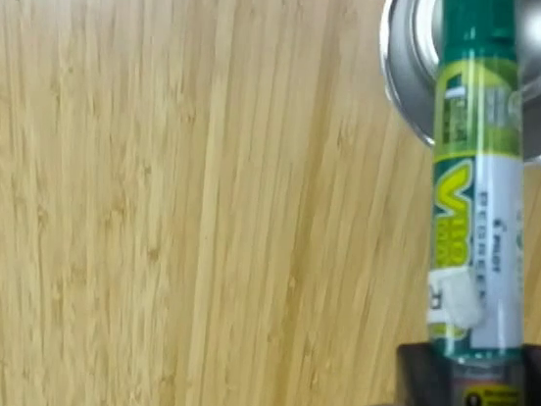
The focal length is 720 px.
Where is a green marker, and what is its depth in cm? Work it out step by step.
Location: (478, 215)
Endpoints: (432, 219), (522, 220)
Size in the image = √((522 − 432)² + (220 − 219)²) = 90 px
Actual size ≈ 2.2 cm
Distance = focal length × actual size ÷ size in the image = 720 × 2.2 ÷ 90 = 17.6 cm
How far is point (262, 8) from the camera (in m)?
0.359
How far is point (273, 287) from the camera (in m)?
0.430
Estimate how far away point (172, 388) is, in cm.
47.7
